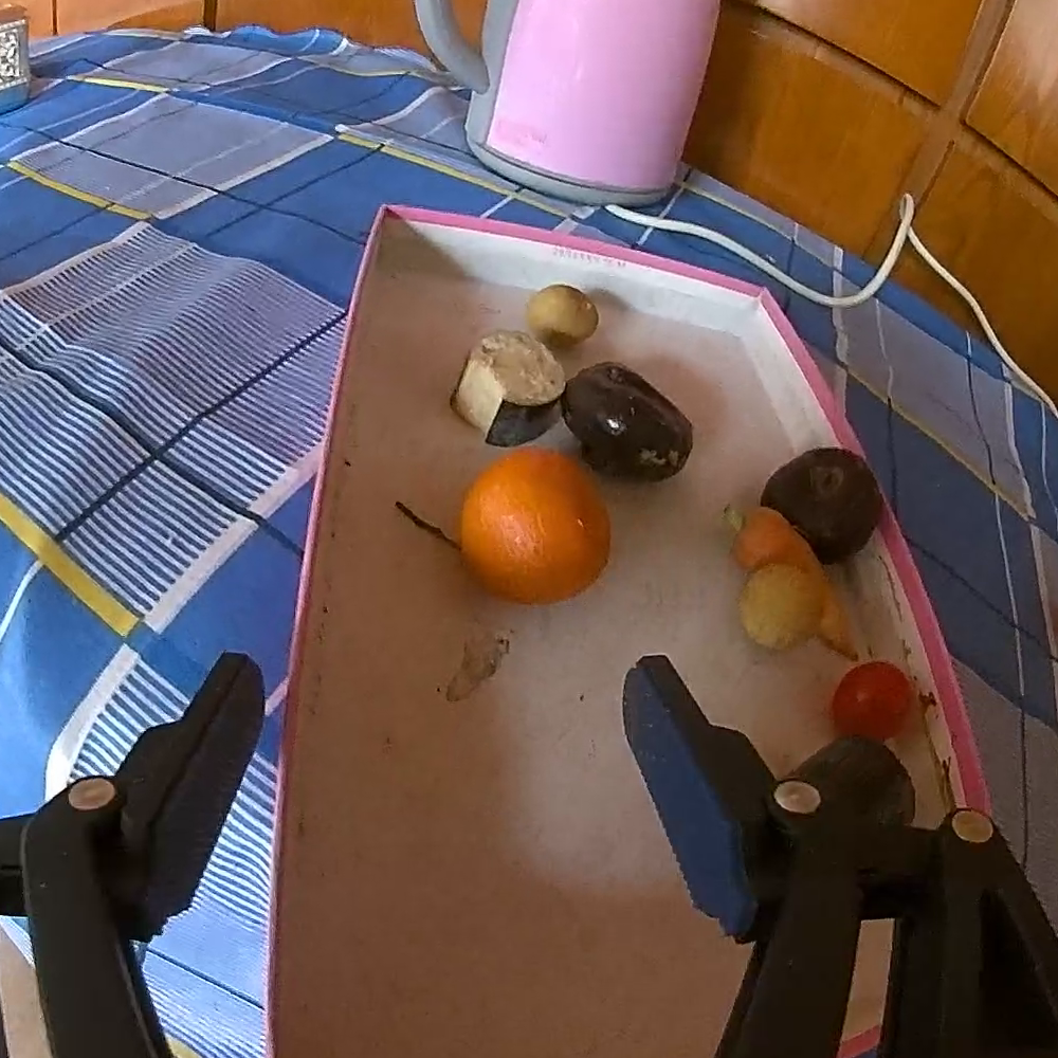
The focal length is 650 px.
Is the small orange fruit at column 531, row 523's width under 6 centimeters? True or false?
True.
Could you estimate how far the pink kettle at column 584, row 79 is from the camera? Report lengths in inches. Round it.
The camera is 12 inches from the pink kettle at column 584, row 79.
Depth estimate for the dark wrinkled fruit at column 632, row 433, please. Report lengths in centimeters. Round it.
It's about 19 centimeters away.
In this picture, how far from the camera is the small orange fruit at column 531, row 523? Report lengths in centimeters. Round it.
Roughly 15 centimeters.
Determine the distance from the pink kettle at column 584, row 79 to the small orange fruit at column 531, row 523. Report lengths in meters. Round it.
It's about 0.29 meters.
